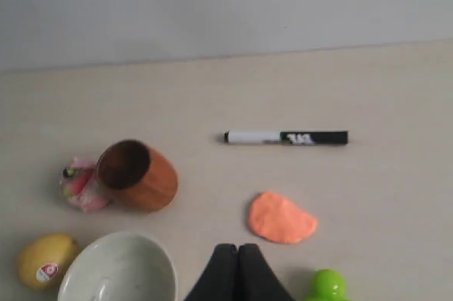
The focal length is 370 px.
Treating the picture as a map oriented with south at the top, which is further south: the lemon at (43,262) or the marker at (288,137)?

the marker

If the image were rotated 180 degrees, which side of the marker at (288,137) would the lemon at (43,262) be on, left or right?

right

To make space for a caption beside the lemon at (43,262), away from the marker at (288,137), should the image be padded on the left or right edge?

left

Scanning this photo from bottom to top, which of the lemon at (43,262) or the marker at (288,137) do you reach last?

the marker

